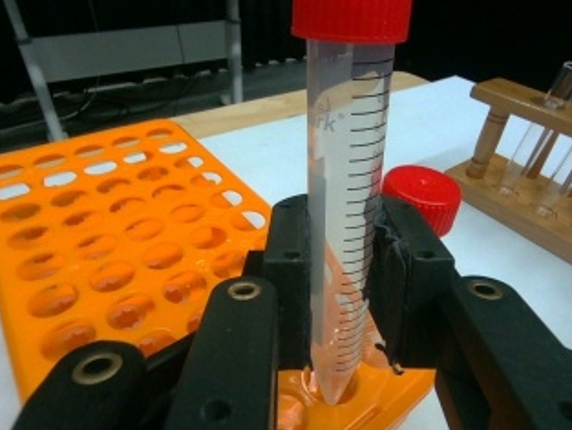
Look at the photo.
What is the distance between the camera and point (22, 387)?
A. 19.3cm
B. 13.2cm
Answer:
B
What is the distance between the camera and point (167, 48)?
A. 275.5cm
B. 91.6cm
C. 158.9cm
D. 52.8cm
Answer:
C
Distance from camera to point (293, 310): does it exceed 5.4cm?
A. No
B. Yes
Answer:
B
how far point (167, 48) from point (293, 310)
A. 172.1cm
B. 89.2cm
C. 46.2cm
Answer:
A
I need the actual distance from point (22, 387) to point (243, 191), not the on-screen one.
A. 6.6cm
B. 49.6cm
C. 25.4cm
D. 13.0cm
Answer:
D
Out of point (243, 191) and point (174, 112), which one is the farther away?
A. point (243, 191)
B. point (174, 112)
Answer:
B
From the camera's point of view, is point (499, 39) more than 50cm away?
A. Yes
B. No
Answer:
A
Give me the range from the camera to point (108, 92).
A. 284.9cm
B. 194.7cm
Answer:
B
